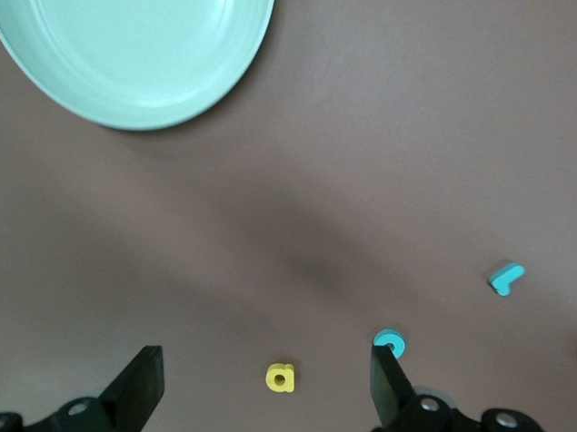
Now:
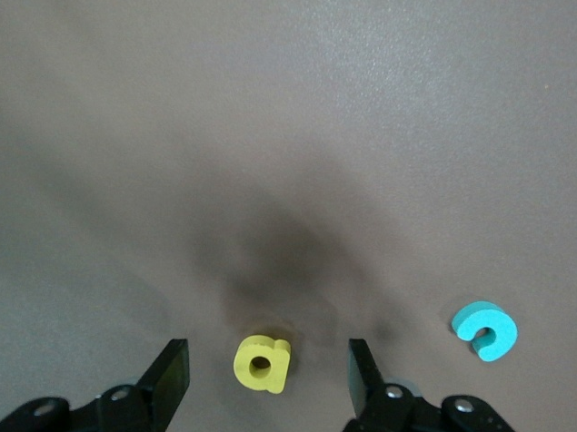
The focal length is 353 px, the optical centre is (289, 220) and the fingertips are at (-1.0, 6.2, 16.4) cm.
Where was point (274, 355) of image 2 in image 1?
[285, 372]
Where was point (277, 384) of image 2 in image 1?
[290, 387]
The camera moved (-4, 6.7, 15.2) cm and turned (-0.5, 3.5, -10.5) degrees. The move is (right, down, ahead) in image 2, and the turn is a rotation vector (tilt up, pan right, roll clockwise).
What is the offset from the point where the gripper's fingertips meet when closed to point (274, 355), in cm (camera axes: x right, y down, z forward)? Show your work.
Match in image 1: (285, 372)
Lens distortion: small
Corrected for the turn = (285, 372) rotated by (0.5, -3.5, 10.5) degrees = (236, 364)
Parallax in x = 236 - 274 = -38 px
Pixels from centre = 236 - 289 = -53 px
Depth = (focal length × move right - pixels from centre × move ahead) / parallax = (353 × (-4) - (-53) × 15.2) / (-38) = (-1412 - (-805.6)) / (-38) = -606.4 / (-38) = 16.0 cm
Right of the camera = (x - centre x) × depth / focal length = (274 - 289) × 16.0 / 353 = -0.7 cm
Down from the camera = (y - centre y) × depth / focal length = (355 - 220) × 16.0 / 353 = 6.1 cm
Offset = (right, down, depth) - fingertips = (-0.7, 6.1, 16.0) - (-1.0, 6.2, 16.4) = (0.3, -0.1, -0.4) cm
Between the fingers? yes
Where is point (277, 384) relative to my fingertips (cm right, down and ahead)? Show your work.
Match in image 1: (290, 387)
Lens distortion: small
Corrected for the turn = (290, 387) rotated by (0.5, -3.5, 10.5) degrees = (238, 379)
Parallax in x = 238 - 277 = -39 px
Pixels from centre = 238 - 289 = -51 px
Depth = (focal length × move right - pixels from centre × move ahead) / parallax = (353 × (-4) - (-51) × 15.2) / (-39) = (-1412 - (-775.2)) / (-39) = -636.8 / (-39) = 16.3 cm
Right of the camera = (x - centre x) × depth / focal length = (277 - 289) × 16.3 / 353 = -0.6 cm
Down from the camera = (y - centre y) × depth / focal length = (384 - 220) × 16.3 / 353 = 7.6 cm
Offset = (right, down, depth) - fingertips = (-0.6, 7.6, 16.3) - (-1.0, 6.2, 16.4) = (0.4, 1.4, -0.1) cm
Between the fingers? maybe
